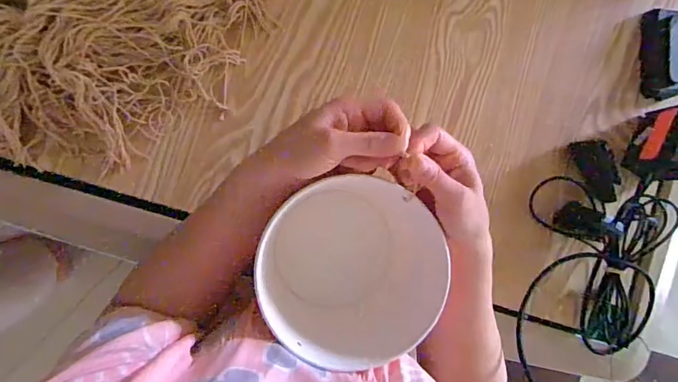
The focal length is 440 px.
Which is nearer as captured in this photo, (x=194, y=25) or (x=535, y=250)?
(x=194, y=25)

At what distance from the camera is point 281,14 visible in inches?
19.46

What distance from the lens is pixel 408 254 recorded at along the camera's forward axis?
0.49 meters

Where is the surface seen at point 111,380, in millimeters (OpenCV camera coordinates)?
(-143, 119, 275)

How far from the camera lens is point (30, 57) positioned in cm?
40.7

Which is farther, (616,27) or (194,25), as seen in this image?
(616,27)

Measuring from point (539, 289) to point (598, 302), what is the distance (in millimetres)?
75

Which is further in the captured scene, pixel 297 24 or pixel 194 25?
pixel 297 24

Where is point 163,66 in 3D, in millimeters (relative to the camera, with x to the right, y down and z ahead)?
(-180, -128, 455)

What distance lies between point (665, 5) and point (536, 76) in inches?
7.87

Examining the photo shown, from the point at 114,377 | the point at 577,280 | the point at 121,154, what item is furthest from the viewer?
the point at 577,280

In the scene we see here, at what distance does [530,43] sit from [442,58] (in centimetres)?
11.5

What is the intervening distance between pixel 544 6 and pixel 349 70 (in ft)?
0.84

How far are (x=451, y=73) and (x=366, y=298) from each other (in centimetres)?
28.2

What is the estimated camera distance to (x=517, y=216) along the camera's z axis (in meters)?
0.55

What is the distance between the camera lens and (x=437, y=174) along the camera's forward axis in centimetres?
35.1

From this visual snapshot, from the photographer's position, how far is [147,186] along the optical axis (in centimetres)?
47.3

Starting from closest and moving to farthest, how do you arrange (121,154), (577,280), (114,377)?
(114,377) < (121,154) < (577,280)

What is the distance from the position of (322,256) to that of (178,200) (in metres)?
0.17

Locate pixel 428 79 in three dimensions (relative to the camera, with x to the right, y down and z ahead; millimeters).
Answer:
(105, -131, 527)

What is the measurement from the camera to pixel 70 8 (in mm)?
406

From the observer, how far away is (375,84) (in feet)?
1.70

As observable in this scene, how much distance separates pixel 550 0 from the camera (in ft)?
1.81
